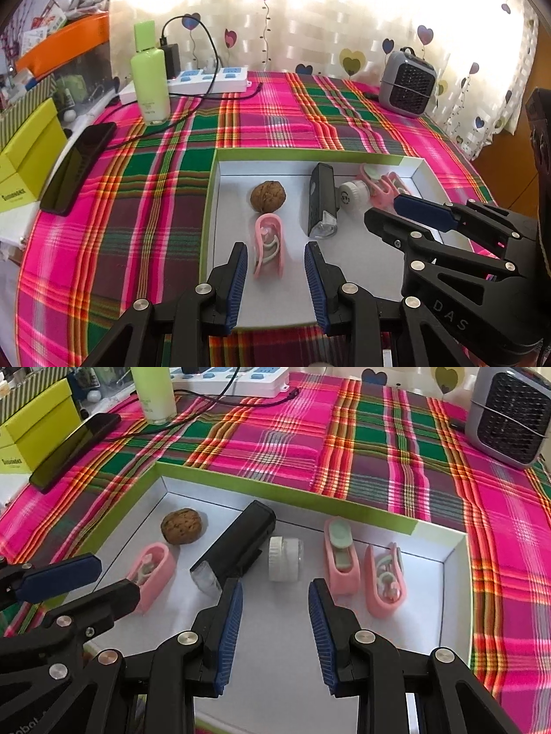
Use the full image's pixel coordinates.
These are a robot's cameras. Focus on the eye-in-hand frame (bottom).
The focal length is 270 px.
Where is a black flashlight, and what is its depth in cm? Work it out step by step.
Position in the image: (238, 552)
Edge pixels: (220, 535), (251, 564)
Apparent size = √((251 − 220)² + (564 − 535)²) = 42 px
Real size ≈ 2.6 cm
Distance = focal length × real size ÷ apparent size = 270 × 2.6 ÷ 42 = 16.7 cm
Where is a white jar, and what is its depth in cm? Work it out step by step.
Position in the image: (284, 558)
Edge pixels: (284, 581), (285, 537)
Apparent size = √((285 − 284)² + (581 − 537)²) = 44 px
Real size ≈ 2.6 cm
Distance = focal length × real size ÷ apparent size = 270 × 2.6 ÷ 44 = 16.0 cm
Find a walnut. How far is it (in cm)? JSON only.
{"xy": [182, 525], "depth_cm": 17.6}
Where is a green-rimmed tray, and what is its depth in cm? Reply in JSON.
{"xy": [456, 611], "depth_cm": 12.5}
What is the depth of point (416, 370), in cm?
37.2
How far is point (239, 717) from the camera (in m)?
0.115
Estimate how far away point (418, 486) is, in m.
0.220
